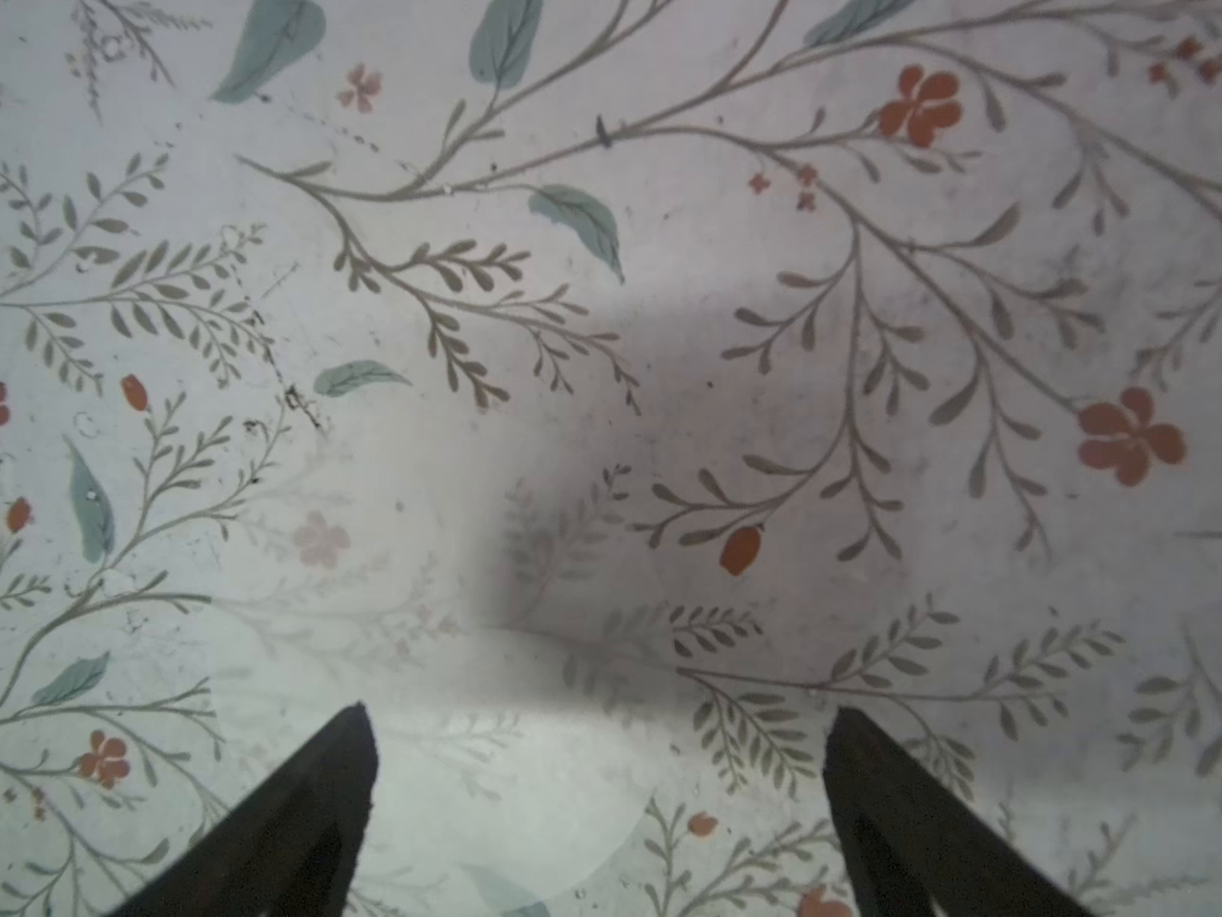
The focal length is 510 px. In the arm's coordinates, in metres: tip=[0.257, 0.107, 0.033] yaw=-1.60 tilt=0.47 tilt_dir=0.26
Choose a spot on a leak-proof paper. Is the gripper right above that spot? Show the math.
Leak-proof paper: at (430, 690)
Where the gripper would land: (620, 679)
Offset right in the image ≈ -0.047 m
Offset up in the image ≈ -0.005 m
Image right, in the arm's axes = (cos(yaw), sin(yaw)) = (cos(-1.60), sin(-1.60)) = (-0.029, -1.000)
Image up, in the arm's axes = (-sin(yaw), cos(yaw)) = (1.000, -0.029)
Move = offset right × image right + offset up × image up = -0.047 × (-0.029, -1.000) + (-0.005) × (1.000, -0.029) = (-0.004, 0.047) m
Goal = tip + move = (0.257, 0.107) + (-0.004, 0.047) = (0.253, 0.154) m
Length of the move = √((-0.004)² + 0.047²) = 0.047 m
Lined up (within 0.02 m)? 0.047 ≥ 0.02, so no
